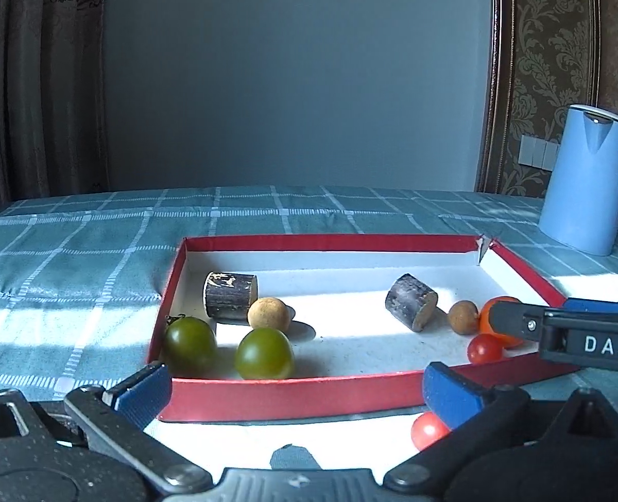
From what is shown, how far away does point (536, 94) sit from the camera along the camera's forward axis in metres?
0.94

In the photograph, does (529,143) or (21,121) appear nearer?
(21,121)

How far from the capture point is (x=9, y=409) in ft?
0.23

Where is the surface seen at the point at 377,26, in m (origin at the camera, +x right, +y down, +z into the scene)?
(0.208, -0.673, 0.993)

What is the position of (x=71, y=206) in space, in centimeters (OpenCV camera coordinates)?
(-37.7, -7.6, 52.7)

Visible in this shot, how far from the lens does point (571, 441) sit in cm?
5.8

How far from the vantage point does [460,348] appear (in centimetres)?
26.8

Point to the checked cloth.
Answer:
(51, 275)

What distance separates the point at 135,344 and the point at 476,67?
1177 millimetres

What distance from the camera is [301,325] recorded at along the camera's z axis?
283 mm

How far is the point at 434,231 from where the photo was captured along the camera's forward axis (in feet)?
1.64

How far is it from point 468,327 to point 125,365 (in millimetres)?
250

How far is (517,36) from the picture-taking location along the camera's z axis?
873 mm

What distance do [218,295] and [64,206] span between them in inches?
16.90

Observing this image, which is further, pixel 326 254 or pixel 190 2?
pixel 190 2

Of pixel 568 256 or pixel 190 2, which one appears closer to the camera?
pixel 568 256

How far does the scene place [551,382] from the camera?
22.9cm

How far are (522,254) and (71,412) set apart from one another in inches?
20.10
